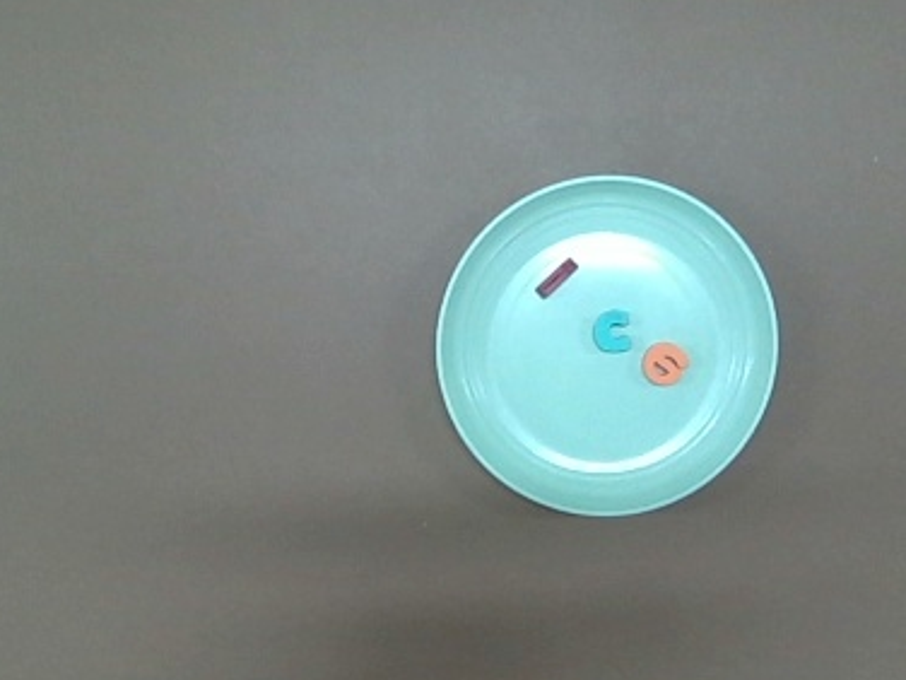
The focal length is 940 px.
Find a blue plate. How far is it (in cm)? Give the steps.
Location: (606, 268)
Opposite edges: (437, 346), (777, 346)
Apparent size = 777 - 437 = 340 px
True size ≈ 19.6 cm
Depth = focal length × true size / apparent size = 940 × 19.6 / 340 = 54.2 cm
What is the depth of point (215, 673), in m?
0.600
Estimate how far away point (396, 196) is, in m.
0.551
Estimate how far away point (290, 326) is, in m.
0.564
